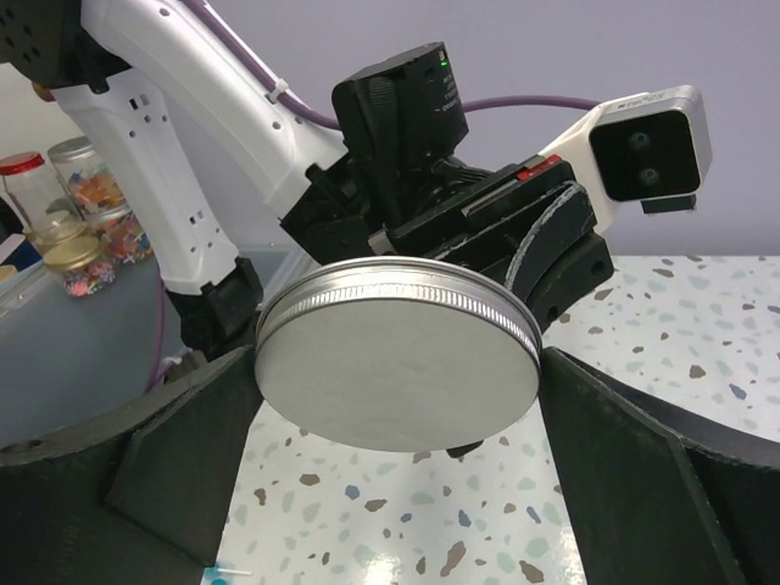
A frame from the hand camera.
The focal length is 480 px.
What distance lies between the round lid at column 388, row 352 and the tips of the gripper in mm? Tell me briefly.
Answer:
About 26 millimetres from the round lid at column 388, row 352.
